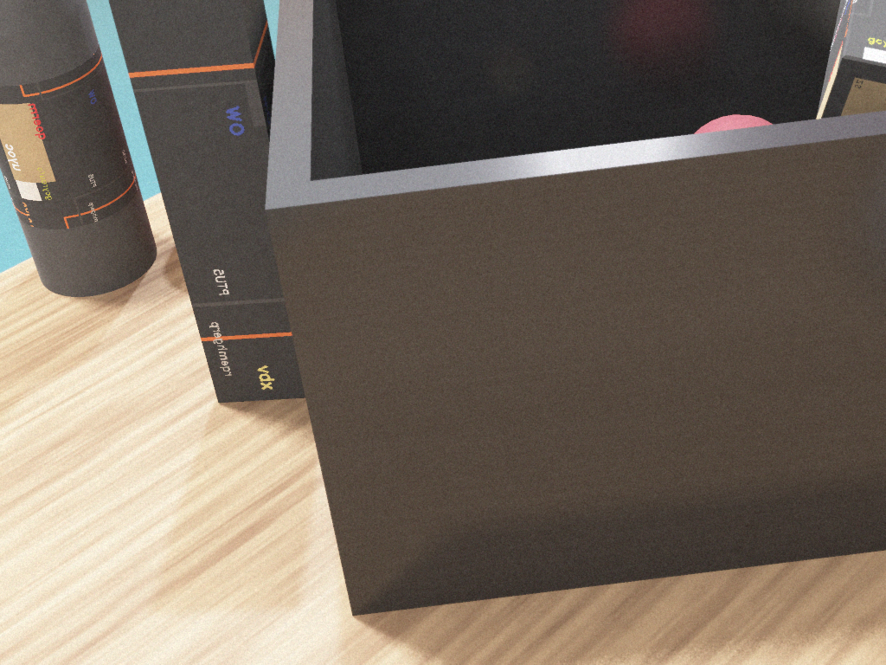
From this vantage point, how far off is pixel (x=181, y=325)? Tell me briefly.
The depth is 591 mm.
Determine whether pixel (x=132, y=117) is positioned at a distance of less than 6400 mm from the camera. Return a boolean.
True
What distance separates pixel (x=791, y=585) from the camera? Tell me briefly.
Roughly 435 mm.
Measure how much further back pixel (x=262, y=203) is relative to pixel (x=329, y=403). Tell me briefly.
Looks like 97 mm.
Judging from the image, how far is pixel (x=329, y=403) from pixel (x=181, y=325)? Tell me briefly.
229 mm or so.
